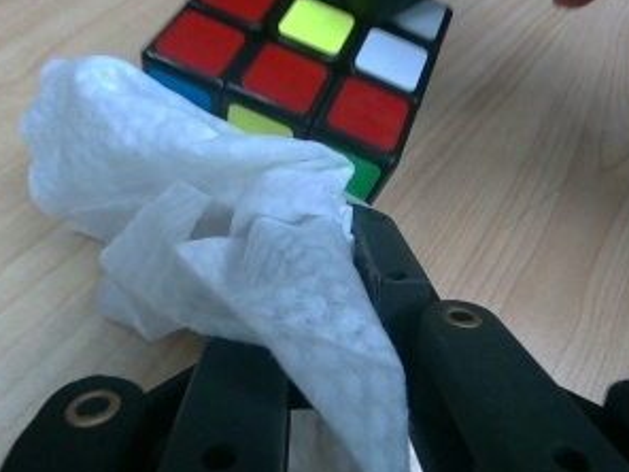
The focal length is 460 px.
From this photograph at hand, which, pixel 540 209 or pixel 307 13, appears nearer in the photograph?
pixel 307 13

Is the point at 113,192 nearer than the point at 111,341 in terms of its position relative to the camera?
Yes

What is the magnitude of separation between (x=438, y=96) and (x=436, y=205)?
5.1 centimetres

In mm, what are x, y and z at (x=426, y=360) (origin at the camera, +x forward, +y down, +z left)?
(68, 18, -16)

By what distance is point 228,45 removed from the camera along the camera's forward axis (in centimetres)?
9.4

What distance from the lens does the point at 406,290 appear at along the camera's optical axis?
0.075 meters

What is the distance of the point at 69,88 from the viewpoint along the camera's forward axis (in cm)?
8.2

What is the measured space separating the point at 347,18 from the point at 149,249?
0.222 ft

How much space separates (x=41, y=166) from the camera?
0.294 feet

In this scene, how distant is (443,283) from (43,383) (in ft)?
0.370

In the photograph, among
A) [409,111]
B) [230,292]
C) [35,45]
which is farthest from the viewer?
[35,45]

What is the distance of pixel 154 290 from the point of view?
3.10 inches

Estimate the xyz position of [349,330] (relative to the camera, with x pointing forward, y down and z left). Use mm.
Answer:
(63, 13, -5)

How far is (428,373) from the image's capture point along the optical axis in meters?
0.069

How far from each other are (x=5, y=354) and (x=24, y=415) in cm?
1.6

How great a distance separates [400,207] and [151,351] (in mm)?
89

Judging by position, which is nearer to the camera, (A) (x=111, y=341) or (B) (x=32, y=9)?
(A) (x=111, y=341)

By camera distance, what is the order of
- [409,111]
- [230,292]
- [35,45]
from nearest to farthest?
1. [230,292]
2. [409,111]
3. [35,45]

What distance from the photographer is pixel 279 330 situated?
0.210ft

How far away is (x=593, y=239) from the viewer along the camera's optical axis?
0.544 feet

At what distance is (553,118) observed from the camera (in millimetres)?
190

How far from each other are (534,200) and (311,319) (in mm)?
133

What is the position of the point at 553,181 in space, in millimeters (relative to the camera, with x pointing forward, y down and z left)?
(174, -20, -88)
